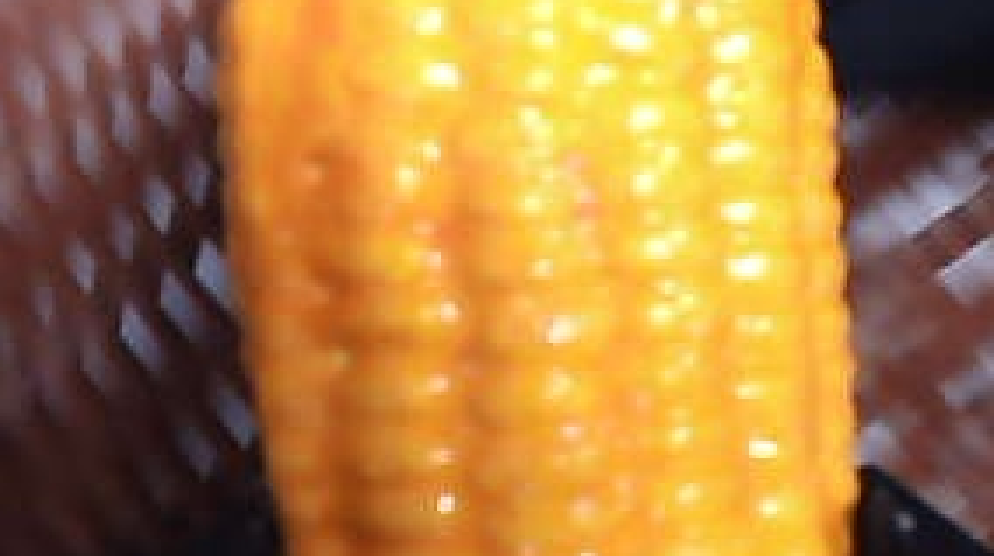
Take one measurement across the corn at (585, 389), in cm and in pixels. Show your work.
Physical size ~ 4.3 cm
Edge pixels: (262, 414), (852, 369)
Size in pixels = sqrt((852 - 262)**2 + (414 - 369)**2) = 592 px
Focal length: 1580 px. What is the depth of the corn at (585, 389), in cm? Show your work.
Distance from the camera = focal length * physical size / size in pixels = 1580 * 4.3 / 592 = 11.5 cm
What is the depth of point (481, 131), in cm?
10.4
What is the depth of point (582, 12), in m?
0.10
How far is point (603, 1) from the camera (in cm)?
10.5
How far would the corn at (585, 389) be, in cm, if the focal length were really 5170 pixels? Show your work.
Distance from the camera = focal length * physical size / size in pixels = 5170 * 4.3 / 592 = 37.6 cm
